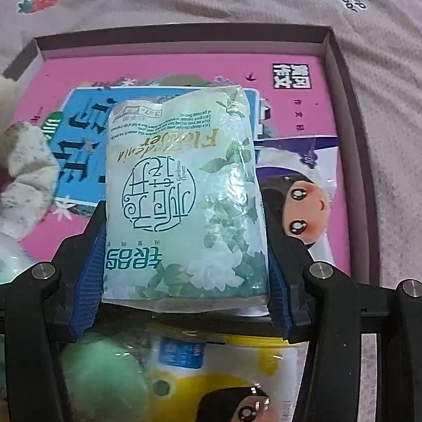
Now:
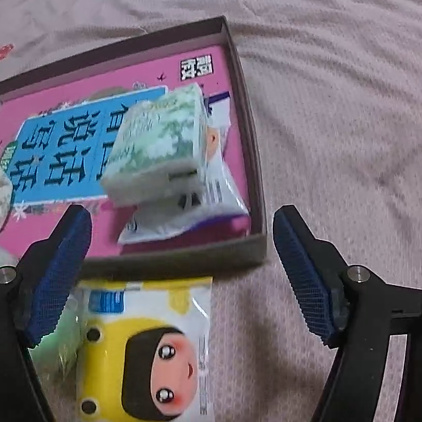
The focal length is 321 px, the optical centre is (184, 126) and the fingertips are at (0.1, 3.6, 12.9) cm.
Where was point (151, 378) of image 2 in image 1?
out of view
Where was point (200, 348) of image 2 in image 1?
[283, 412]
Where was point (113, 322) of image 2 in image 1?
[188, 377]
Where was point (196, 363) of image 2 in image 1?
out of view
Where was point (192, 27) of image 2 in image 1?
[292, 29]
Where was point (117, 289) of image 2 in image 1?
[196, 340]
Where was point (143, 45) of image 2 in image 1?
[230, 34]
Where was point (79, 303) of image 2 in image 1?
[144, 346]
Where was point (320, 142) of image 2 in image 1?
[415, 198]
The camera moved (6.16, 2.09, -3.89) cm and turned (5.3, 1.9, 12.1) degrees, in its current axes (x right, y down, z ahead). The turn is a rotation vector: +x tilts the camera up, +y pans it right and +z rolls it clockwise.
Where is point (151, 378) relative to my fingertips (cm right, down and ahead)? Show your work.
Match in image 1: out of view, so can't triangulate
Depth ~ 11.8 cm
Right of the camera ~ -1.6 cm
Down from the camera ~ 12.1 cm
Offset = (right, down, depth) - fingertips = (-1.6, 12.1, 11.8) - (0.1, 3.6, 12.9) = (-1.7, 8.5, -1.1) cm
Between the fingers? no
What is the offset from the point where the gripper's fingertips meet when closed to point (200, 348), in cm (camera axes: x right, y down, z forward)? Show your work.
Match in image 1: (283, 412)
Lens distortion: too large to triangulate
Depth ~ 12.6 cm
Right of the camera ~ 0.7 cm
Down from the camera ~ 10.6 cm
Offset = (right, down, depth) - fingertips = (0.7, 10.6, 12.6) - (0.1, 3.6, 12.9) = (0.6, 7.0, -0.3) cm
Between the fingers? no
